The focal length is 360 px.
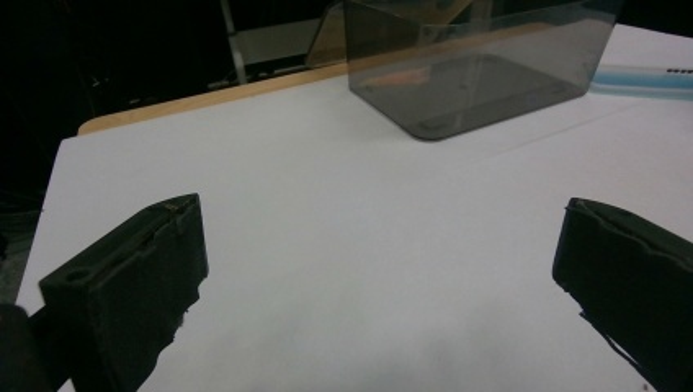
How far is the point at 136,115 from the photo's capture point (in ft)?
1.437

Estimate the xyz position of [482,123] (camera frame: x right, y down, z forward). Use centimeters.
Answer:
(12.7, -6.8, 33.1)

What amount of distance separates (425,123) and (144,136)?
27.8 cm

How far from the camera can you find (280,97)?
0.415 meters

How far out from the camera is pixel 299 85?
44.2 cm

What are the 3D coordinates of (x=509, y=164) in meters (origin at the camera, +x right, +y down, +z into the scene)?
(0.133, -0.026, 0.289)

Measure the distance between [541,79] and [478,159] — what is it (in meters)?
0.115

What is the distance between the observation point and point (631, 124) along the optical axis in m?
0.329

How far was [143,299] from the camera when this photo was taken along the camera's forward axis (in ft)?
0.213

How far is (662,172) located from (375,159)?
22.2 cm

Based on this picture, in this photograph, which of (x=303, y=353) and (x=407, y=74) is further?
(x=407, y=74)

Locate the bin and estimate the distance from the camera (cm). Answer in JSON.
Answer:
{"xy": [481, 62], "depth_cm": 29.0}

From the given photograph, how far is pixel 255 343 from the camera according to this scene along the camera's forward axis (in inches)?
7.06

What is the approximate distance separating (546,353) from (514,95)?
0.796 ft

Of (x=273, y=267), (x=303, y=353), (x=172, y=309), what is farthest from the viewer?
(x=273, y=267)

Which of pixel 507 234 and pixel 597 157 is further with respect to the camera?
pixel 597 157

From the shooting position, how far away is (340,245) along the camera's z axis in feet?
0.750

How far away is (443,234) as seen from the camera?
23.2 centimetres
